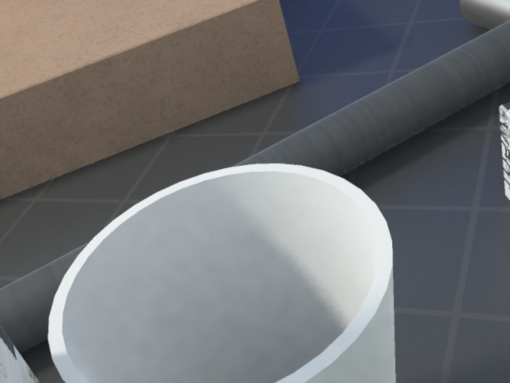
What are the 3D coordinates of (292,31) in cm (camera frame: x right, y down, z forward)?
(2.3, -9.7, 43.9)

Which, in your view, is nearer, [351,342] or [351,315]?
[351,342]

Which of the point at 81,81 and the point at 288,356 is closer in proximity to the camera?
the point at 288,356

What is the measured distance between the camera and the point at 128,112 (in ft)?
1.199

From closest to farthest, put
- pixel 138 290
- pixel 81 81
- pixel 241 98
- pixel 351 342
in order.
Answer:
pixel 351 342 < pixel 138 290 < pixel 81 81 < pixel 241 98

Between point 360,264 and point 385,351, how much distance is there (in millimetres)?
27

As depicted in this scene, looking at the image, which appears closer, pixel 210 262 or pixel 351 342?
pixel 351 342

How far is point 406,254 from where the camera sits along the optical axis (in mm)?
263

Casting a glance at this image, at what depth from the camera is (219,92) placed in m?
0.375

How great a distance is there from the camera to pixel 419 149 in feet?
1.020

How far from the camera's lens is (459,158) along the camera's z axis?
29.9 cm

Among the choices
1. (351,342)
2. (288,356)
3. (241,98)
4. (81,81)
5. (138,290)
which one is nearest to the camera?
(351,342)

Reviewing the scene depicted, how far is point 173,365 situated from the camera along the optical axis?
0.189 metres

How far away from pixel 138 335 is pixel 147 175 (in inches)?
7.10

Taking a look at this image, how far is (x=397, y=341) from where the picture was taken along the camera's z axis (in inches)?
9.17

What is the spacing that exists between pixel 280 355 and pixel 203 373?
0.023m

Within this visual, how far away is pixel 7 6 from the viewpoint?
1.485 feet

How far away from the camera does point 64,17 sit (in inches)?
16.09

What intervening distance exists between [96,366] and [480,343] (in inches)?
4.91

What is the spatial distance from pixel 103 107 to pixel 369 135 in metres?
0.139

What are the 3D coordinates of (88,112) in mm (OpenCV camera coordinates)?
(-83, -39, 359)

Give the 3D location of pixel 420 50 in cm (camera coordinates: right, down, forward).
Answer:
(8.7, -7.4, 37.9)
